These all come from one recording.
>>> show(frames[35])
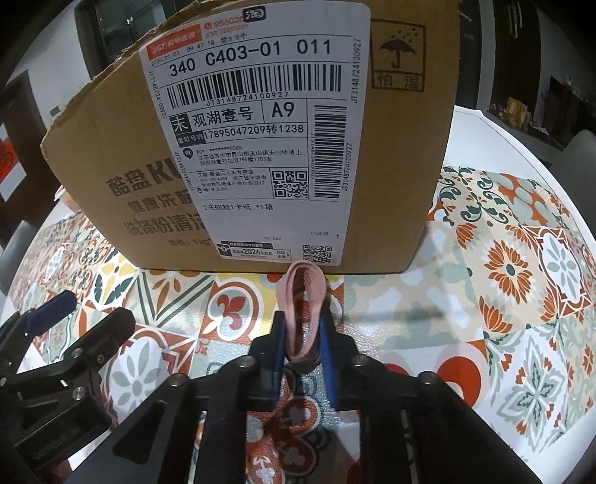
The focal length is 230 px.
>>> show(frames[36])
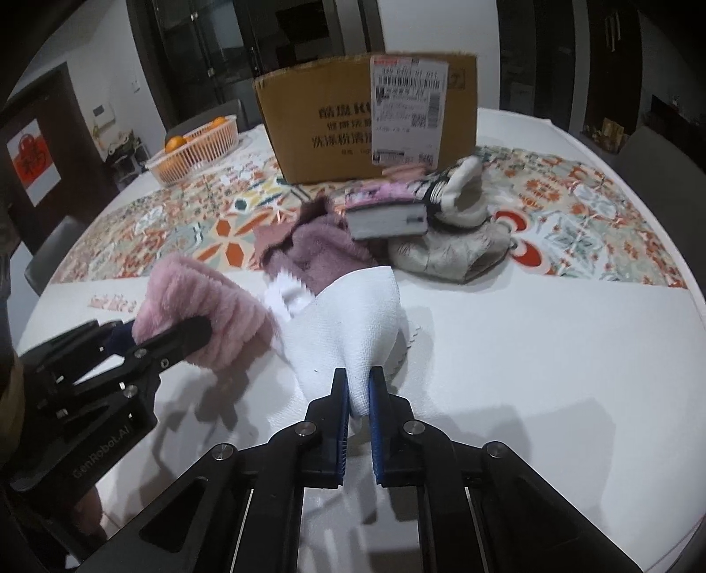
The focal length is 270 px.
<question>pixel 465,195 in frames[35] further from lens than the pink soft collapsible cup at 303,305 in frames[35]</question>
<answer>Yes.</answer>
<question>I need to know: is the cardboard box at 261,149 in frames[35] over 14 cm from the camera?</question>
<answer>No.</answer>
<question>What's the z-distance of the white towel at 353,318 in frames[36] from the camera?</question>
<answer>13.2 cm.</answer>
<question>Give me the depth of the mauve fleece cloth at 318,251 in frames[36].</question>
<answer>20.1 cm.</answer>
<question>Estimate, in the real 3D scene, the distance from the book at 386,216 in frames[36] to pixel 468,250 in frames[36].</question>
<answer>5.9 cm.</answer>
